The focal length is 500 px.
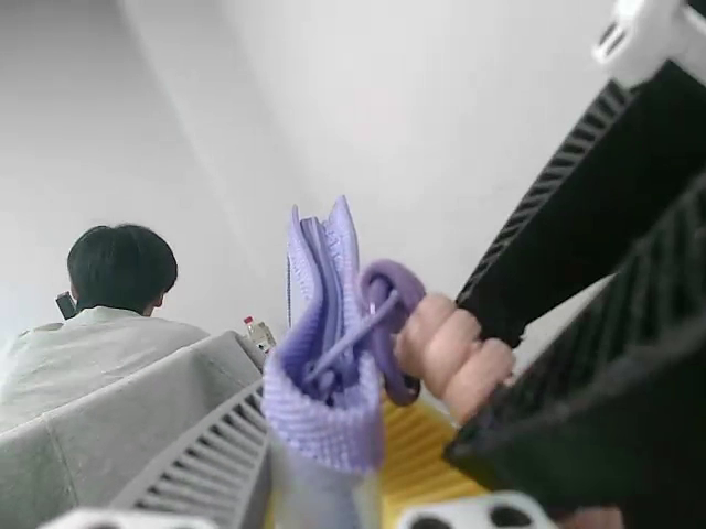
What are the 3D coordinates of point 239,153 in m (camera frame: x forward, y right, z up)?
(1.838, -0.370, 0.384)

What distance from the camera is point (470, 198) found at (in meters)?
1.16

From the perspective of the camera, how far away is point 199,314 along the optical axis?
6.222ft

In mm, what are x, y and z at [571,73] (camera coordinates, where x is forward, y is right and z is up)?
(791, 362, 291)

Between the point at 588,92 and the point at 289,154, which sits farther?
the point at 289,154

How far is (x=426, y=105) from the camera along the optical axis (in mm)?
1145

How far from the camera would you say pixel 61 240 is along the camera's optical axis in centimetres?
185.3

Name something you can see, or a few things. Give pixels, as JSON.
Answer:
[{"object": "fabric", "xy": [321, 365]}]

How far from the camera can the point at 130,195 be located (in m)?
1.89

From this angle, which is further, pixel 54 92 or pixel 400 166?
pixel 54 92

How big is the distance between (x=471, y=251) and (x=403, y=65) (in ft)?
1.55

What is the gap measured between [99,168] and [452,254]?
53.56 inches

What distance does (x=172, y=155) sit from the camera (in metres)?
1.90

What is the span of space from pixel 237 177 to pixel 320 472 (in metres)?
1.86

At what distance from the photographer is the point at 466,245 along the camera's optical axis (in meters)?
1.25

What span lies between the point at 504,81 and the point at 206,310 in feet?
4.50

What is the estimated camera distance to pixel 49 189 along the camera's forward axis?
1.85 m

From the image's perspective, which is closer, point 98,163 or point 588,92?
point 588,92
